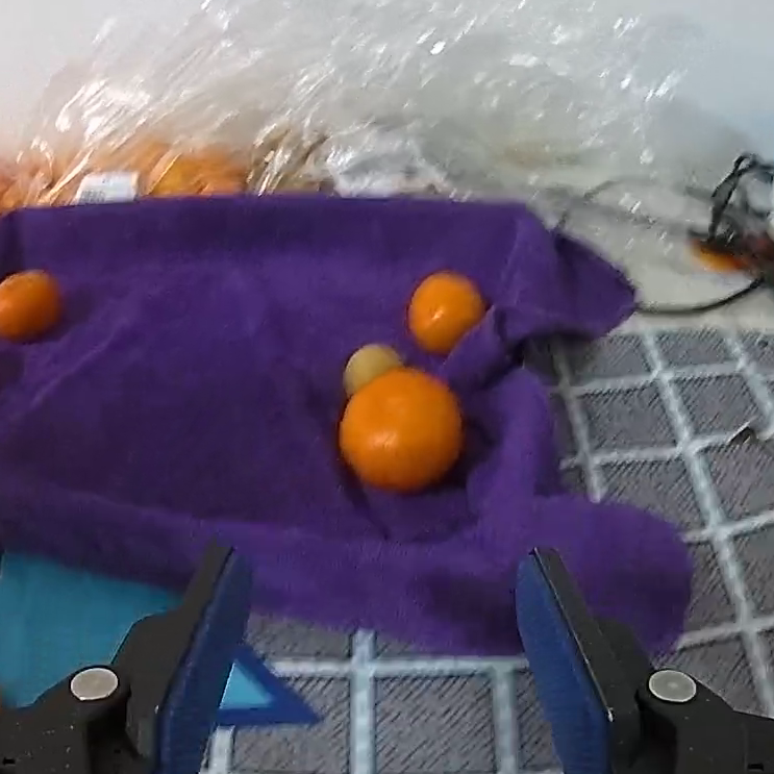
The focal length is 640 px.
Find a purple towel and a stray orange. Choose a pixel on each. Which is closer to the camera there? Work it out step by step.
Purple towel: at (172, 419), depth ≈ 26.3 cm
Stray orange: at (404, 428), depth ≈ 21.0 cm
Depths: 21.0 < 26.3
Closer to the camera: stray orange
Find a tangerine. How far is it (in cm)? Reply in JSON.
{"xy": [28, 297], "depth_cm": 29.8}
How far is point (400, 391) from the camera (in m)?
0.216
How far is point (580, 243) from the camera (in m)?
0.302
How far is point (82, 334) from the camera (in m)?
0.311
